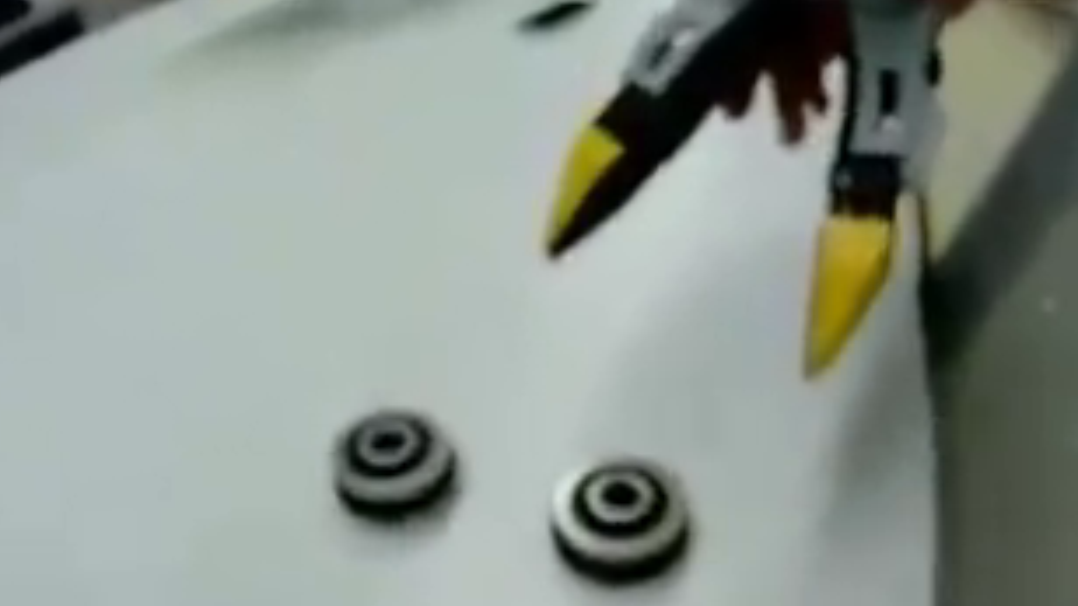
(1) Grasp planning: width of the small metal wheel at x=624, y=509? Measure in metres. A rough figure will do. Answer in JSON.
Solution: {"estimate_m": 0.04}
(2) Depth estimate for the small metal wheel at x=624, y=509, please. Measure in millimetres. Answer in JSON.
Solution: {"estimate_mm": 217}
